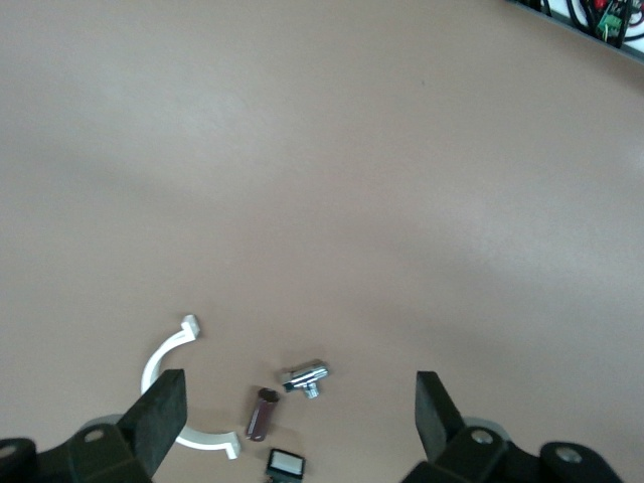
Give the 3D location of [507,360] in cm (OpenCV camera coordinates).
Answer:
(24.0, 15.1, 51.0)

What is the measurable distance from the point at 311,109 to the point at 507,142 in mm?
237

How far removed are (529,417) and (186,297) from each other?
484mm

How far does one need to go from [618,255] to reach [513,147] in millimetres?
194

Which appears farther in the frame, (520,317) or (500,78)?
(520,317)

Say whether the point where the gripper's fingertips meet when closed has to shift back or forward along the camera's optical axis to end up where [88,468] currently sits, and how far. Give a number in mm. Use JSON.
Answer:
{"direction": "back", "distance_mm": 75}

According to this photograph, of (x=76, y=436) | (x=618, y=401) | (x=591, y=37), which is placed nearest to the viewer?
(x=76, y=436)

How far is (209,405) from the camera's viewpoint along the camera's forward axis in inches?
20.50

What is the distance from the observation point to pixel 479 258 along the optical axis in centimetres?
48.7

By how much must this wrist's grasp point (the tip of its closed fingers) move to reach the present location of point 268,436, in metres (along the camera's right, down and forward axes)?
(-0.067, 0.197, 0.364)

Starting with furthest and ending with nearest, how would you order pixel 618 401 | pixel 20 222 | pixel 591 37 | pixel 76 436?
pixel 618 401
pixel 20 222
pixel 591 37
pixel 76 436

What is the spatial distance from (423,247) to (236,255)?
0.232 m

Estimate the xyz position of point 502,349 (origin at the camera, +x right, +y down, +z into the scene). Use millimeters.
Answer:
(232, 136, 508)

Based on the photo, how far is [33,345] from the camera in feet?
1.664

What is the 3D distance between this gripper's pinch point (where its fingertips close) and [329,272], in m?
0.328

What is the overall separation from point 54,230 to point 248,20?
0.347 metres

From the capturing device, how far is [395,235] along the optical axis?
0.483 m

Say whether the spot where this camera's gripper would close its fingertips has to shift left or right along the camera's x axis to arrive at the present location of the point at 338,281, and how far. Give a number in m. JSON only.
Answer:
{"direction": "right", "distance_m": 0.027}

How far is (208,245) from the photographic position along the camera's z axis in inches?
19.08

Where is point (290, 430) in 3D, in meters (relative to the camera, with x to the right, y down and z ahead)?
(-0.047, 0.250, 0.527)

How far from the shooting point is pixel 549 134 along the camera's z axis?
1.516 feet

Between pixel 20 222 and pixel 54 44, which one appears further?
pixel 20 222

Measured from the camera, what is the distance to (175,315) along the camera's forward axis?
1.640ft

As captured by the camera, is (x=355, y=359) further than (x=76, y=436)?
Yes

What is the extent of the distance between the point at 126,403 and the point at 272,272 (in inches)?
10.66

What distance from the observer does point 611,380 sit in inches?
20.30

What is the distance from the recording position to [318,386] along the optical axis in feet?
1.692
